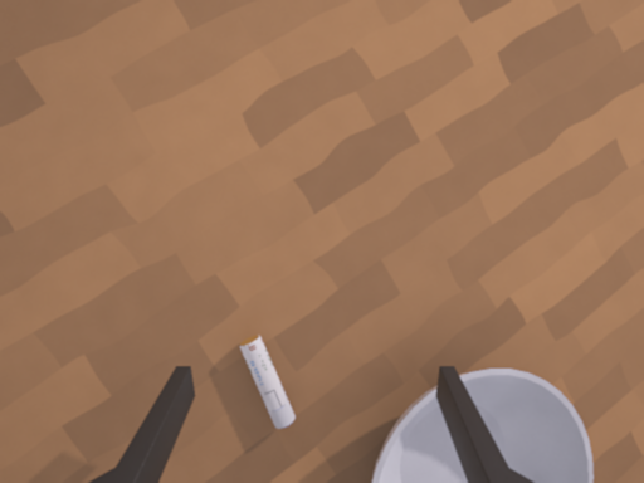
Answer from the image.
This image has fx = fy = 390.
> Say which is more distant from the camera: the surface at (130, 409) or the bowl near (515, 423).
the bowl near (515, 423)
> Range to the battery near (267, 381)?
7.1 inches
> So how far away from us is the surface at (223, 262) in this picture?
7.3 inches
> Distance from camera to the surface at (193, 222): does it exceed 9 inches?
no
